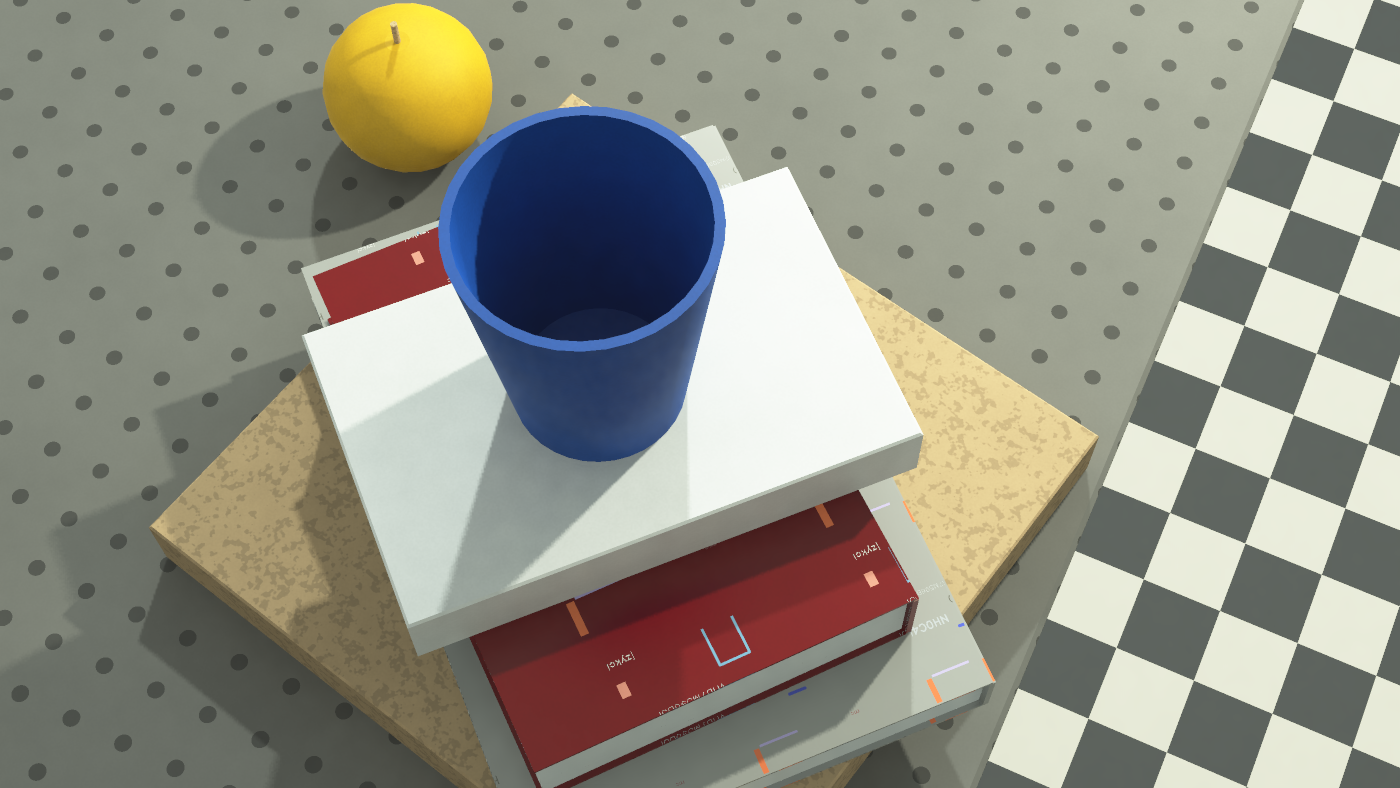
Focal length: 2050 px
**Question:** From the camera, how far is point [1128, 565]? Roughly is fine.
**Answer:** 147cm

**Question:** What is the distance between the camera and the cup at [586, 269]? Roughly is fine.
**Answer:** 62cm

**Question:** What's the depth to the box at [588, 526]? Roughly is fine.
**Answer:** 61cm

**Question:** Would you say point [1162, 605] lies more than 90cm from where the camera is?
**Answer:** Yes

